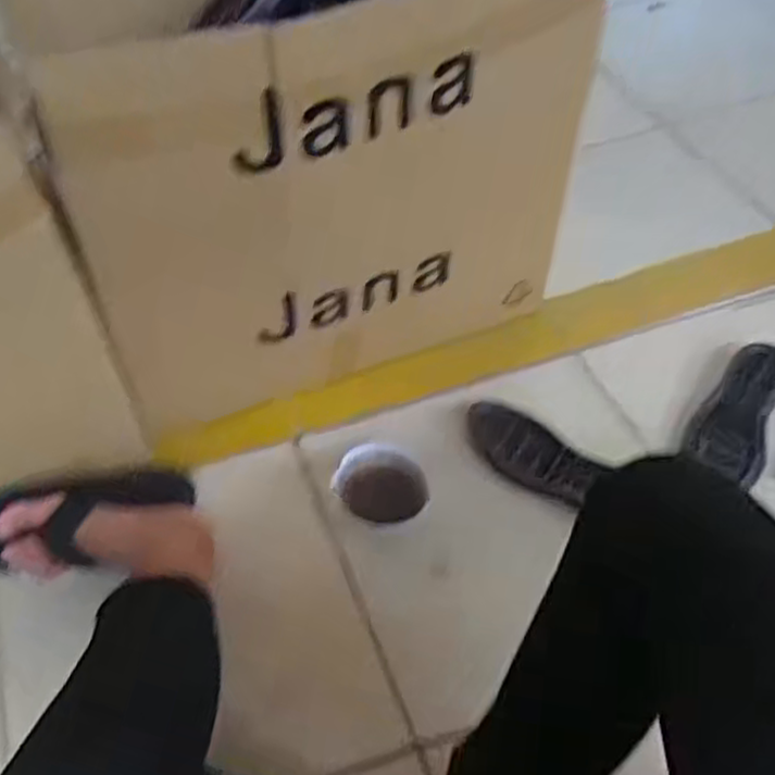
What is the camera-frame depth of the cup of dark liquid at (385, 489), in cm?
94.0
